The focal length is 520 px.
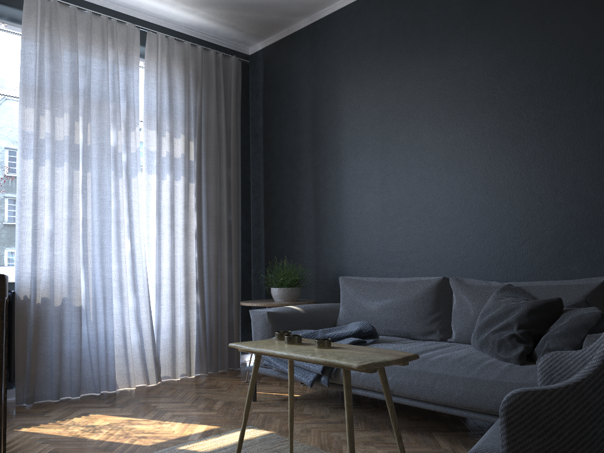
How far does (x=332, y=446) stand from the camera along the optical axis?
2507 mm

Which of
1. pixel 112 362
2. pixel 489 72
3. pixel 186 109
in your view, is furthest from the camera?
pixel 186 109

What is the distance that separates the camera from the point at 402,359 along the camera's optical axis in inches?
69.7

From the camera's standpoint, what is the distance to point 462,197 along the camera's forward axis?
3363 millimetres

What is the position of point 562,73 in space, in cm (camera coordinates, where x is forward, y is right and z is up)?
(293, 146, 90)

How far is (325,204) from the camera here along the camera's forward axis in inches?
168

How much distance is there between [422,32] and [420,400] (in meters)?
2.49

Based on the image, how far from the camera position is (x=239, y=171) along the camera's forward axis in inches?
186

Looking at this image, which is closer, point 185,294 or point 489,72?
point 489,72

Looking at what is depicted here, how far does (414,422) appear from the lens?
2875mm

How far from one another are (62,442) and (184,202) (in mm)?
2142

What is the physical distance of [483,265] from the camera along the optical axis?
3.24 metres

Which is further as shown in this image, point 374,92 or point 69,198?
point 374,92

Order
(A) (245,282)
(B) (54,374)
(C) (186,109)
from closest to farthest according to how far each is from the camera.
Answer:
(B) (54,374)
(C) (186,109)
(A) (245,282)

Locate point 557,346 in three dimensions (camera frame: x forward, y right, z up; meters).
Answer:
(2.17, 1.06, -0.46)

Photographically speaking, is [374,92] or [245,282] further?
[245,282]

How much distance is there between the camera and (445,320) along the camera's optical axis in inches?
122

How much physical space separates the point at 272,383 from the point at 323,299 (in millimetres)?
778

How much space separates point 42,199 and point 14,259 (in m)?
0.59

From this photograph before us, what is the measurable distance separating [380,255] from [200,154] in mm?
1735

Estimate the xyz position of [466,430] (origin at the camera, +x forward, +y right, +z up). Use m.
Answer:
(2.71, 0.85, -1.02)

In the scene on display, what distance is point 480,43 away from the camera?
330 cm

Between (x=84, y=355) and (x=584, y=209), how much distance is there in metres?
3.33
